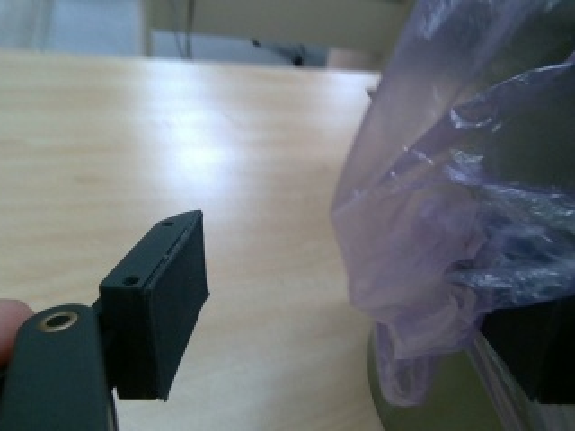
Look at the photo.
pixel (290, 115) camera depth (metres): 0.441
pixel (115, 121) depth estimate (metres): 0.363
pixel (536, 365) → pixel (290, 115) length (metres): 0.399
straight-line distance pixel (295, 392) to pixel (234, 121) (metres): 0.284
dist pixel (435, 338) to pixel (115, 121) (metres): 0.352
